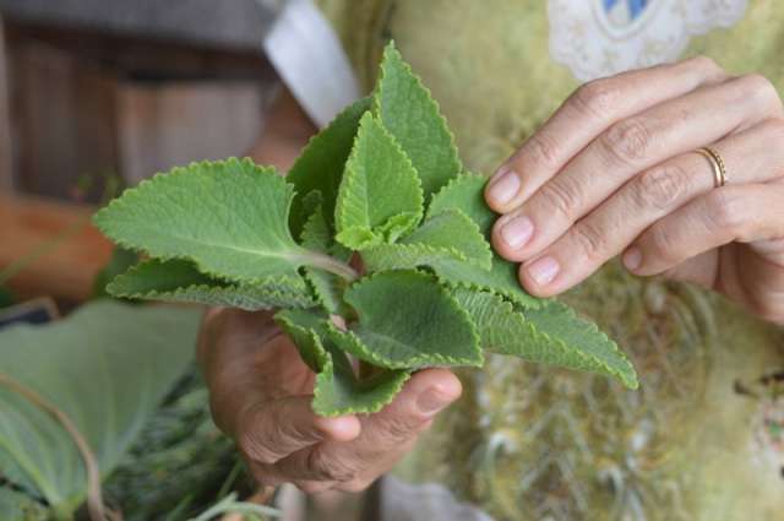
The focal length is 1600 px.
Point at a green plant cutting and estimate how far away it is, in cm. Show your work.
Pixel: (341, 231)
Edges: (113, 201), (627, 359)
Size in the image = √((627 − 113)² + (359 − 201)²) = 538 px
Real size ≈ 16.7 cm
Distance = focal length × real size / size in the image = 1600 × 16.7 / 538 = 49.7 cm
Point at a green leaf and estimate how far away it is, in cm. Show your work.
Pixel: (210, 221)
Edges: (99, 211), (308, 253)
Size in the image = √((308 − 99)² + (253 − 211)²) = 213 px
Real size ≈ 6.5 cm
Distance = focal length × real size / size in the image = 1600 × 6.5 / 213 = 48.8 cm
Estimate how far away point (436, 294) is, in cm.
49.1
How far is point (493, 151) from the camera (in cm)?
68.7
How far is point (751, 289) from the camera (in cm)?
59.2
